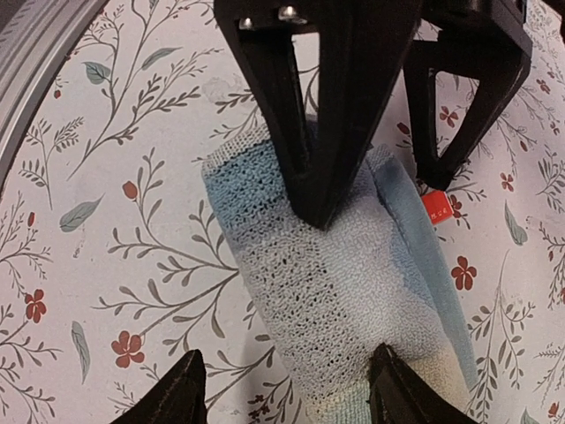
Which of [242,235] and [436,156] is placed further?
[436,156]

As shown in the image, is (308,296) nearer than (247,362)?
Yes

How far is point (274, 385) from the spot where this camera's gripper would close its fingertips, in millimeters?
34

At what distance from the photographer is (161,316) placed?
0.402 ft

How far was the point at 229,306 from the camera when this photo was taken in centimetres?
12.5

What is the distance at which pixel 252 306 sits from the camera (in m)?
0.126

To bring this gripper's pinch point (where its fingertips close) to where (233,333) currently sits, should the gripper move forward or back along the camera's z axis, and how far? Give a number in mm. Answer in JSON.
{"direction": "forward", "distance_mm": 29}

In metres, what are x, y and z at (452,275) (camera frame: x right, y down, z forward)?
(0.084, 0.033, 0.132)

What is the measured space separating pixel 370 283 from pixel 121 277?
0.111 m

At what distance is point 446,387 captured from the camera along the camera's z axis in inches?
3.20

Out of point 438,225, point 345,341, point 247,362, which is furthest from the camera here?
point 438,225

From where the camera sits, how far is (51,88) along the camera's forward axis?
0.509ft

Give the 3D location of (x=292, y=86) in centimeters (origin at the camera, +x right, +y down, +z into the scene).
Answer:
(0.3, -3.9, 9.0)

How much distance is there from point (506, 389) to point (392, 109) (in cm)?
17.4

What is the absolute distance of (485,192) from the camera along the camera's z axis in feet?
0.477

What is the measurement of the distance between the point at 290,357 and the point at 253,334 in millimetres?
34

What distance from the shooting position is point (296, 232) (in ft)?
0.315

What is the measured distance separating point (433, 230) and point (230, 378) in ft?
0.352

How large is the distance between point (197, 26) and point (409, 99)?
14.2cm

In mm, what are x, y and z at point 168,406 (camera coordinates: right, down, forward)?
(-29, 49, 60)

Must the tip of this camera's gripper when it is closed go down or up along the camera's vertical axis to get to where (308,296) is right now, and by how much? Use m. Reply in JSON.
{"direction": "up", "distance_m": 0.025}

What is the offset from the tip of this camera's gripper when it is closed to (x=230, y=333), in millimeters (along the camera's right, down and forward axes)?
(-24, 1, 29)

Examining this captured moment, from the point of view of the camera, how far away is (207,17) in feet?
0.568

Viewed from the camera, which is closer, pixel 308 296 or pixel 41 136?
pixel 308 296

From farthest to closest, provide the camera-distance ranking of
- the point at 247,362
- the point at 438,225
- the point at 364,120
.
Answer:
the point at 438,225 → the point at 247,362 → the point at 364,120

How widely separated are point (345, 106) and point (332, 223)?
1.71 inches

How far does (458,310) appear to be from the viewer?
10.7 cm
